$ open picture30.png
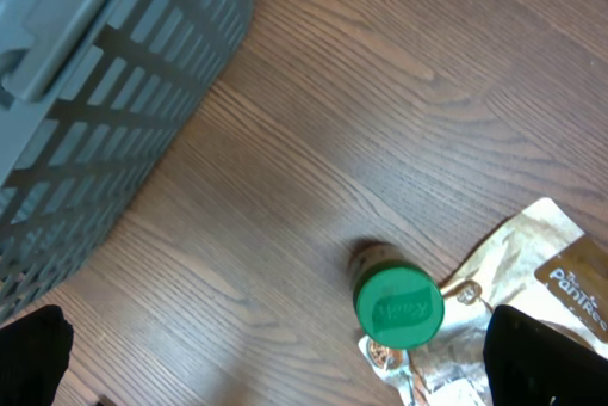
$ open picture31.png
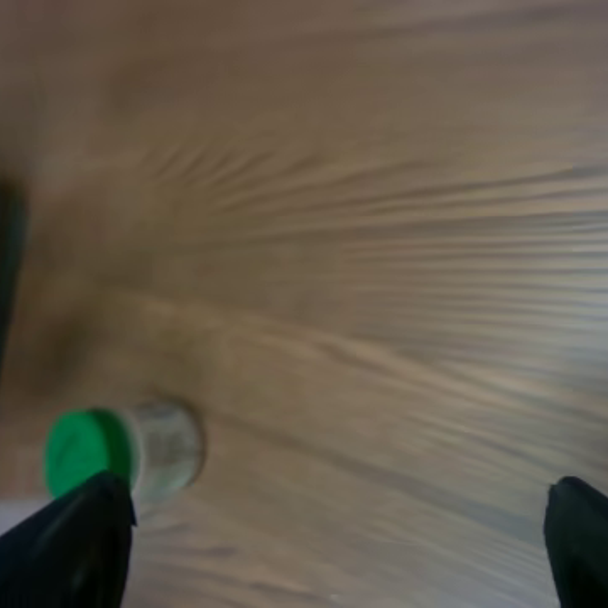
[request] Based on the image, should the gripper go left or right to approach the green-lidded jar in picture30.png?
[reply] right
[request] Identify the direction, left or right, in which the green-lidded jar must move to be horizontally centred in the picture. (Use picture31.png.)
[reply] right
